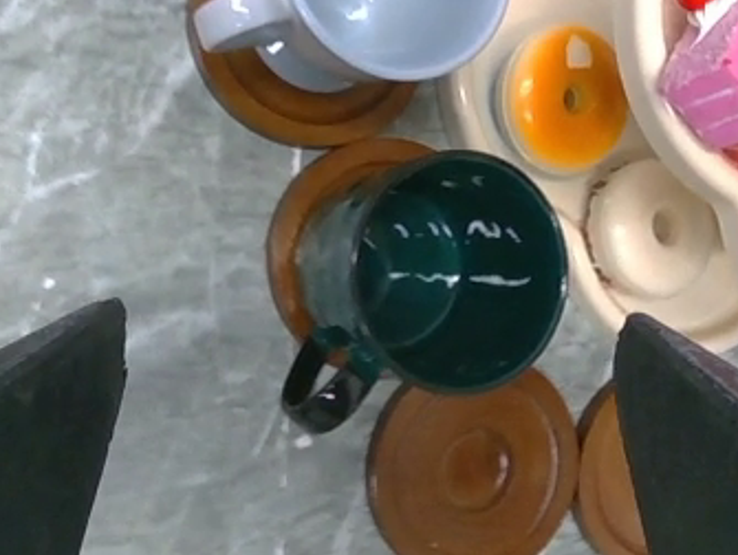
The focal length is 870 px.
**Question:** Check which of the spot at (688, 327) and the spot at (1, 86) is farther from the camera. Tell me briefly.
**Answer:** The spot at (688, 327).

**Question:** What is the Euclidean distance between the spot at (688, 327) and the spot at (521, 536) (centimetres)? No need to be exact. Tell me briefly.
**Answer:** About 14 centimetres.

**Question:** What's the z-distance of the spot at (113, 252) from the camera (centimetres)? No need to be exact. Tell me briefly.
**Answer:** Roughly 36 centimetres.

**Question:** Which would the camera see as farther away: the spot at (78, 236) or the spot at (521, 536)? Tell me briefly.
**Answer:** Probably the spot at (521, 536).

